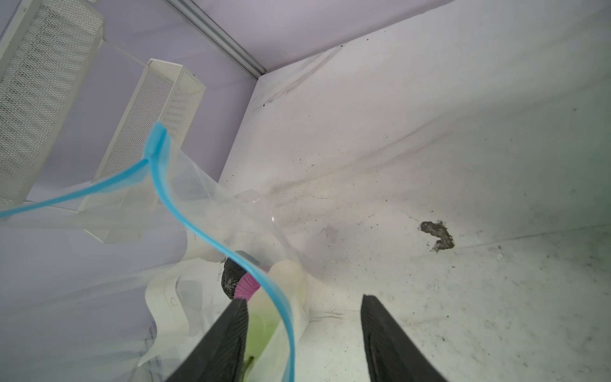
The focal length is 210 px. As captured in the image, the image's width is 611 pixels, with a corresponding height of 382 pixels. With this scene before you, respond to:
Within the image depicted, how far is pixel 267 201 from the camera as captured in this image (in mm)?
400

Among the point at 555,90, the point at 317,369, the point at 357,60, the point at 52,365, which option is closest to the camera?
the point at 555,90

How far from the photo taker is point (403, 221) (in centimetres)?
22.7

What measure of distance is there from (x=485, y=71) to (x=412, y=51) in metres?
0.098

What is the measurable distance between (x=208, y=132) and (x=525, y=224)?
0.627m

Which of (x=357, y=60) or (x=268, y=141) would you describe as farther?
(x=268, y=141)

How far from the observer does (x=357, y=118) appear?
1.042 ft

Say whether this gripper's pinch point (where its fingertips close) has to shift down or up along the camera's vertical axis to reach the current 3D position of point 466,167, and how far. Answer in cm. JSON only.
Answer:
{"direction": "up", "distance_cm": 6.6}

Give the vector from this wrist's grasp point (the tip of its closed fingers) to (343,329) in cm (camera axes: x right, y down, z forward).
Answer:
(4.7, 9.7, 13.9)

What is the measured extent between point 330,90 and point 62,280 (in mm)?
645

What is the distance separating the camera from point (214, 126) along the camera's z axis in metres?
0.599

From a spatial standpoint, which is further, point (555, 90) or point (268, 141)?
point (268, 141)

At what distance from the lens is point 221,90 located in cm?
59.9

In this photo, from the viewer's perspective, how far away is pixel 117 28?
1.468ft

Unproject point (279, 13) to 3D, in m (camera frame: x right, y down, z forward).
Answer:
(-0.044, -0.325, 0.433)

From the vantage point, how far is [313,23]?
423 millimetres

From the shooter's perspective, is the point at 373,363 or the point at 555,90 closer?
the point at 373,363

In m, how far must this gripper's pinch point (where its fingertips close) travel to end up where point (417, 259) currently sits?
0.161

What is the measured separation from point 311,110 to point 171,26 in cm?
41.0

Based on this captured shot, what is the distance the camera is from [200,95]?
0.450 metres

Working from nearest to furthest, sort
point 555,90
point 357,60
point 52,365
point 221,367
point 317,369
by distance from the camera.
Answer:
point 221,367, point 555,90, point 317,369, point 357,60, point 52,365

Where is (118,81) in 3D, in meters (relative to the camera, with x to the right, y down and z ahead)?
(-0.387, -0.204, 0.450)

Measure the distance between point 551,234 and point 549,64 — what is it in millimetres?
140

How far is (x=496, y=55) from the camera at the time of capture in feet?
0.711

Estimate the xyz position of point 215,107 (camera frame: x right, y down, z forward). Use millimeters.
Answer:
(-240, -199, 594)

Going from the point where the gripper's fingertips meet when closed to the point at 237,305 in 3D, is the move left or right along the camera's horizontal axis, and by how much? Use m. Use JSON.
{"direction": "left", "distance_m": 0.025}

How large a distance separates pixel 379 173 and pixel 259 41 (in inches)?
18.46
